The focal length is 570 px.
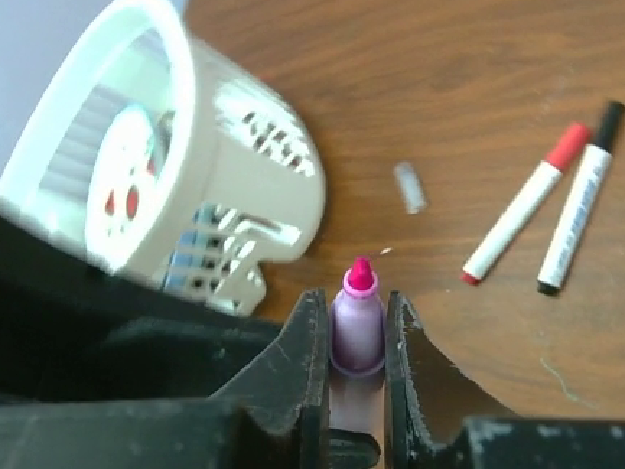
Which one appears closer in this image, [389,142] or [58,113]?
[389,142]

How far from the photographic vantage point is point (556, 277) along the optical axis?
1.057ft

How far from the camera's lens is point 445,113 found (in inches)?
16.87

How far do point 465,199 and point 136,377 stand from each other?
281mm

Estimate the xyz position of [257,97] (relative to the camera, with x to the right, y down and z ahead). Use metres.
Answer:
(-0.046, -0.117, 0.493)

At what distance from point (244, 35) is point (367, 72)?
0.782ft

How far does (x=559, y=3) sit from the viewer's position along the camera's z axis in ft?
1.24

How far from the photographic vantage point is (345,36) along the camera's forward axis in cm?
54.3

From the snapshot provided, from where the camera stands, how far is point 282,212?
17.53 inches

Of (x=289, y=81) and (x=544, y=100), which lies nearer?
(x=544, y=100)

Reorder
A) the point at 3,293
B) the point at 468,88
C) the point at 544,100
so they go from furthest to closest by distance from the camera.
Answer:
the point at 468,88 > the point at 544,100 > the point at 3,293

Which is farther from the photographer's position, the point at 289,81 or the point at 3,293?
the point at 289,81

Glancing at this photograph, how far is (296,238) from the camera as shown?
1.528 feet

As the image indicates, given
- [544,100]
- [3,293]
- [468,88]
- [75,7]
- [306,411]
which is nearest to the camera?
[306,411]

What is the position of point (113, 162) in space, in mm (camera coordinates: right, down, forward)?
(-217, -79, 643)

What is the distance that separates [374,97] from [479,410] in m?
0.44

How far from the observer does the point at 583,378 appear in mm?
304

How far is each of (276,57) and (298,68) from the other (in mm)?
47

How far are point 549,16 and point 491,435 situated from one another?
1.363 feet

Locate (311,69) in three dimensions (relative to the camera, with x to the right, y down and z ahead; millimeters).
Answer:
(-1, -164, 568)

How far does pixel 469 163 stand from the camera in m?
0.40

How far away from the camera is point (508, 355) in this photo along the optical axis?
0.34m

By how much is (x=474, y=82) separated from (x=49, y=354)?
0.35m
